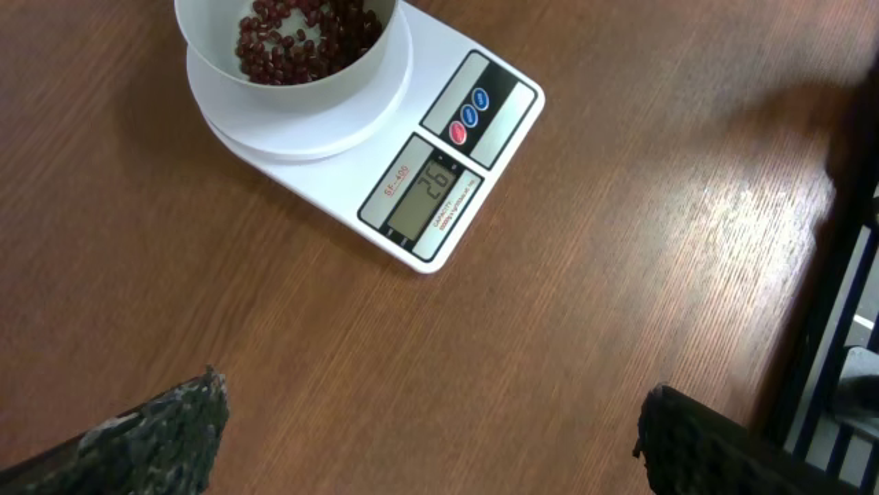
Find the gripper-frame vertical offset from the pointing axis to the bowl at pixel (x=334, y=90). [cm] 4.2 cm up.
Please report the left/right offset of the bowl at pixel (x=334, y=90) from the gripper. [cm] 5.9 cm to the left.
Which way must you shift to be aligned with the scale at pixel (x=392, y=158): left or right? Left.
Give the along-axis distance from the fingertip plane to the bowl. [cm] 19.2 cm.
